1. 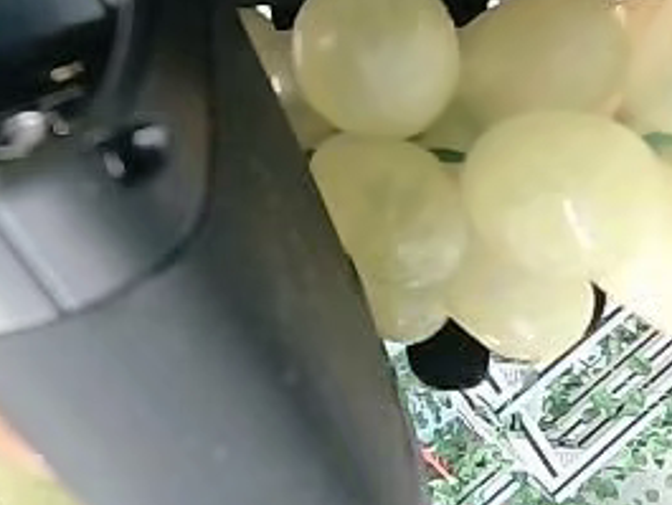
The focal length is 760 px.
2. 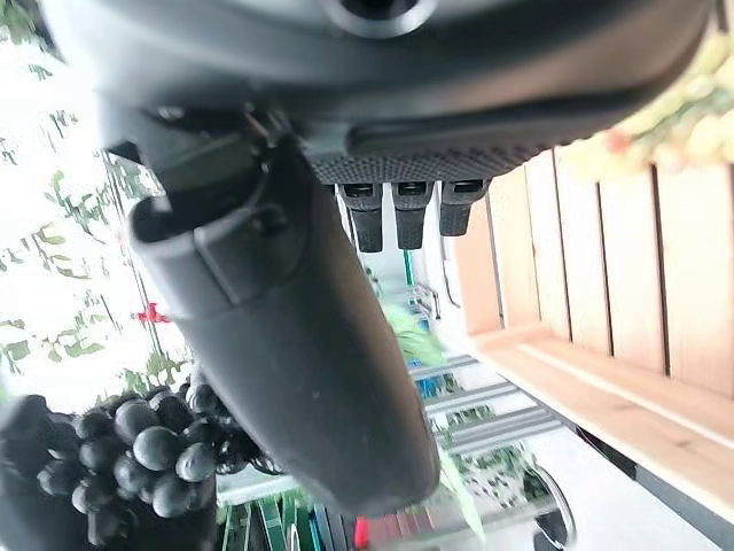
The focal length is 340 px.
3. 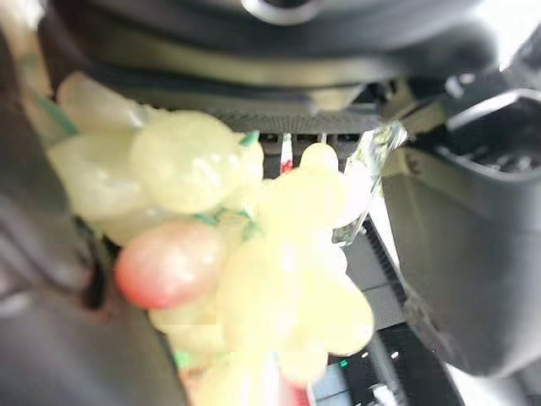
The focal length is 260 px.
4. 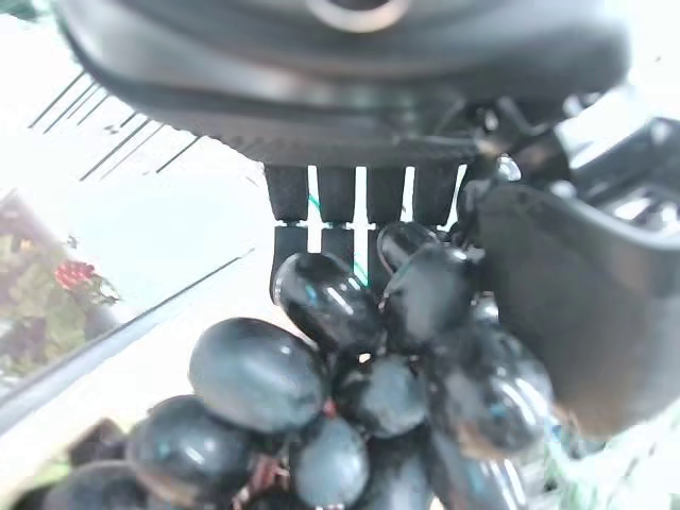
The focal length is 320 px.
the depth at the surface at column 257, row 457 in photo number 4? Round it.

Around 6 centimetres

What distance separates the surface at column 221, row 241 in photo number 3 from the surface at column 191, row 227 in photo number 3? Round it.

Around 1 centimetre

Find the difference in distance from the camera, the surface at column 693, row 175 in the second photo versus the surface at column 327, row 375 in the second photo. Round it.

Around 19 centimetres

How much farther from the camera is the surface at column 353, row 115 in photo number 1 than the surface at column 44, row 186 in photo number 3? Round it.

3 centimetres

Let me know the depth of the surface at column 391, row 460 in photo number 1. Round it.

Around 9 centimetres

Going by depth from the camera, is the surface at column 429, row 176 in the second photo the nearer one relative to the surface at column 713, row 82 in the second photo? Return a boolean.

True

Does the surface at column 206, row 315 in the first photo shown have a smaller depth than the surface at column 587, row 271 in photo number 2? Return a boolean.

True

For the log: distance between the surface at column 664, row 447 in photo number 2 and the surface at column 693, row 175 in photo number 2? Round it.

Around 21 centimetres

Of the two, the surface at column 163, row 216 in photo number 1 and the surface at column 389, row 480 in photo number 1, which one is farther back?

The surface at column 389, row 480 in photo number 1

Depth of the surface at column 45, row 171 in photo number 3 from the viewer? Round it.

Around 6 centimetres

